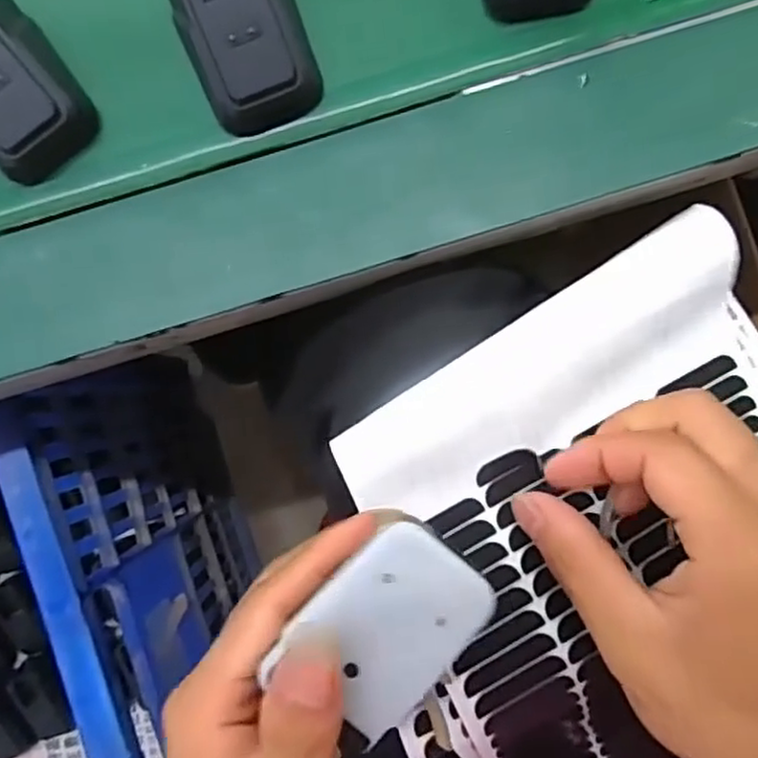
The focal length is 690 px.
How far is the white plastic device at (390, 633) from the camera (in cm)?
20.9
